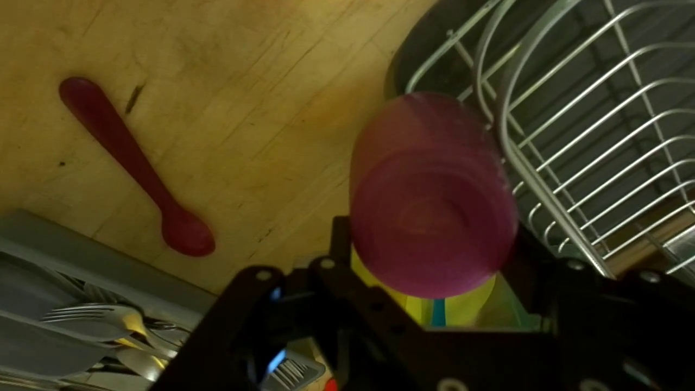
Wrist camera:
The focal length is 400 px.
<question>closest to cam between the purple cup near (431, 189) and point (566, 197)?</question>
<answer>The purple cup near (431, 189).</answer>
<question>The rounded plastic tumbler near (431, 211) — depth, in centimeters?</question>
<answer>I'd estimate 14.0 centimeters.</answer>
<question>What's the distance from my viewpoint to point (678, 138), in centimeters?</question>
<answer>The camera is 27.9 centimeters from point (678, 138).</answer>
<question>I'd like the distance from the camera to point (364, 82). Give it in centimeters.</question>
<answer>Its depth is about 26.2 centimeters.</answer>
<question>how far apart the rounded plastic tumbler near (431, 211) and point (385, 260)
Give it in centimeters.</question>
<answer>About 2.5 centimeters apart.</answer>
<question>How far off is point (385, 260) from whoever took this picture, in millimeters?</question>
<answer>Around 146 millimeters.</answer>
